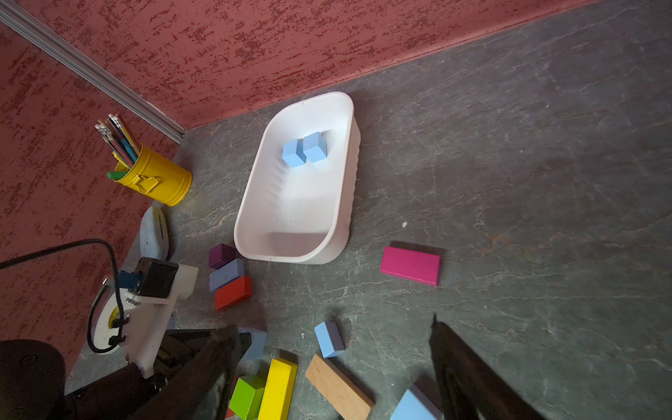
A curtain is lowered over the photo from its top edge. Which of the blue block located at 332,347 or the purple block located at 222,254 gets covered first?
the purple block
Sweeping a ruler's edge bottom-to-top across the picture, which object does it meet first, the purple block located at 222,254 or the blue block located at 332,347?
the blue block
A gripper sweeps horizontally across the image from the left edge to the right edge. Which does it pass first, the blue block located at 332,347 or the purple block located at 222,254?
the purple block
